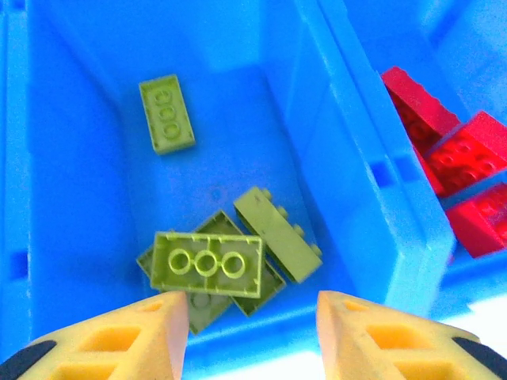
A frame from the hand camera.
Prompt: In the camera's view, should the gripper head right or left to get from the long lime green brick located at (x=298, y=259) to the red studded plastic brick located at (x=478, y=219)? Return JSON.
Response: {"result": "right"}

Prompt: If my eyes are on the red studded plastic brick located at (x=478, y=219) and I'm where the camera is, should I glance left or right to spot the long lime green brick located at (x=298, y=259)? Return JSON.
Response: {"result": "left"}

